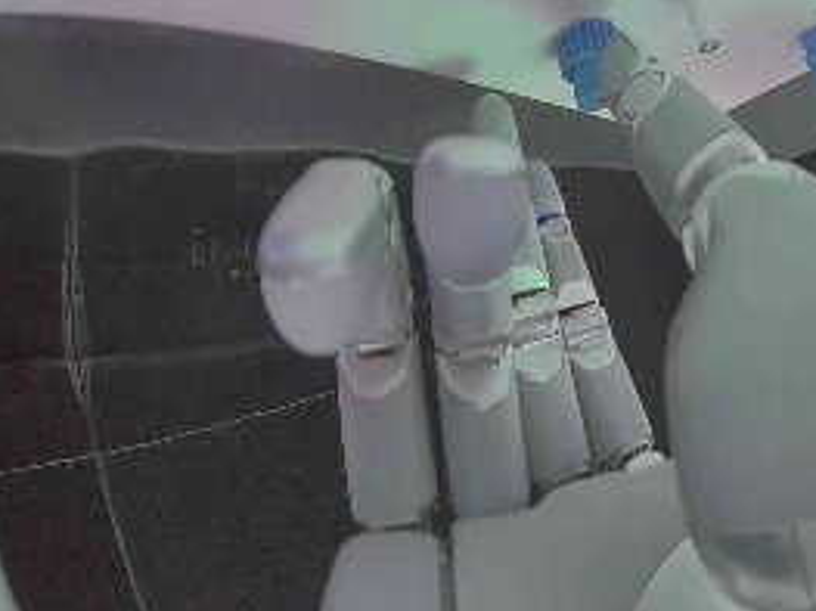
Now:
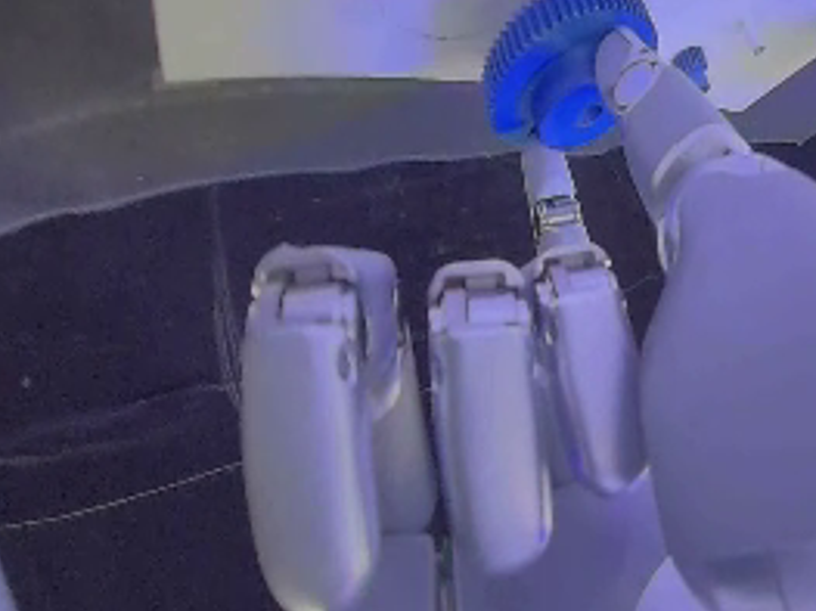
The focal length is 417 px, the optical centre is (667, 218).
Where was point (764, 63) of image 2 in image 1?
[718, 73]
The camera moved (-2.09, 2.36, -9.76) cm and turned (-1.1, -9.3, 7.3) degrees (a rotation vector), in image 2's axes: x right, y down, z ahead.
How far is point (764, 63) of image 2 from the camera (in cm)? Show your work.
In image 1: (718, 73)
Lens distortion: too large to triangulate
Depth ≈ 31.5 cm
